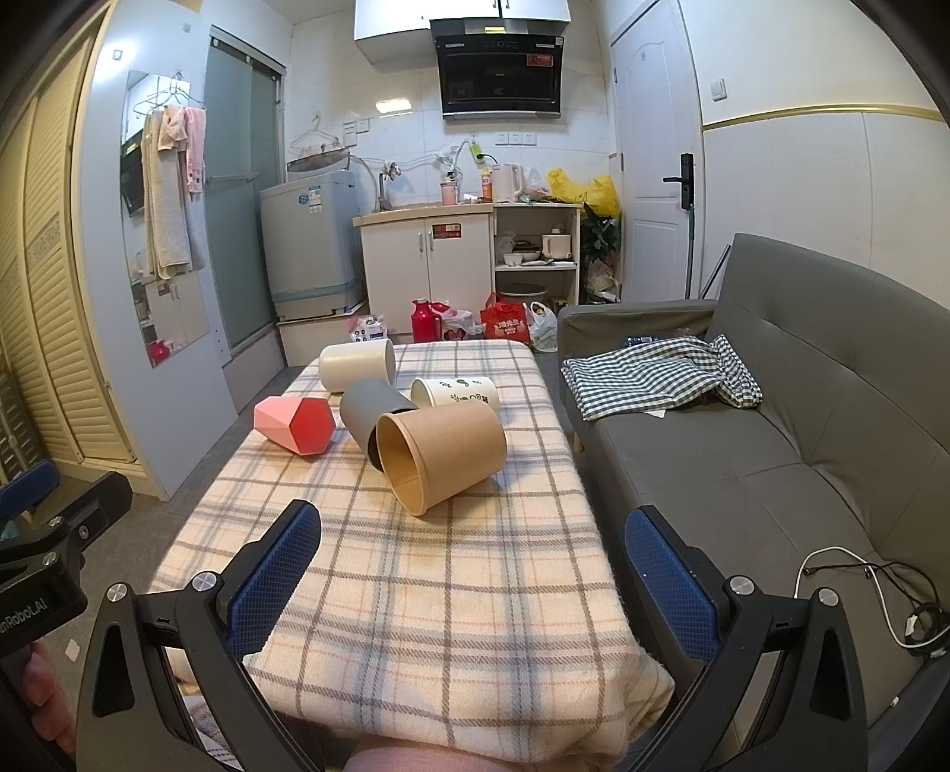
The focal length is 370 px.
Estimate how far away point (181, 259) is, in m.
0.977
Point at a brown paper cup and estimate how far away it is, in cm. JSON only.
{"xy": [443, 461], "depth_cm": 27.6}
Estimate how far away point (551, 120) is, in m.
1.790
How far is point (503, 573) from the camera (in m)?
0.246
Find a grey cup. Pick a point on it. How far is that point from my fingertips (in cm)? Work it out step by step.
Where the fingertips would meet: pixel (478, 500), depth ≈ 12.9 cm
Grey cup: pixel (371, 419), depth ≈ 33.1 cm
Ahead = object depth − fingertip depth = 33.1 − 12.9 = 20.2 cm
Right of the fingertips ≈ -9.7 cm
Down from the fingertips ≈ -1.8 cm
Distance = √(ahead² + right² + down²) = √(20.2² + (-9.7)² + (-1.8)²) = 22.5 cm
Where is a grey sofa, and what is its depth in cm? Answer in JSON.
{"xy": [772, 428], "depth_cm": 68.8}
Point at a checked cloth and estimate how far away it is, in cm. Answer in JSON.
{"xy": [659, 372], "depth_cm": 86.8}
